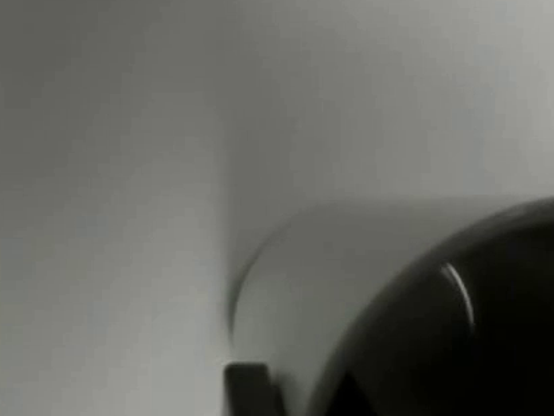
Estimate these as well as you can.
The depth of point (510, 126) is 0.276 meters.
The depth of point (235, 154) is 0.270 meters.
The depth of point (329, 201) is 0.273 meters.
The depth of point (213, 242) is 0.271 meters.
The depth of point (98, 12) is 0.264 meters.
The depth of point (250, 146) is 0.270 meters.
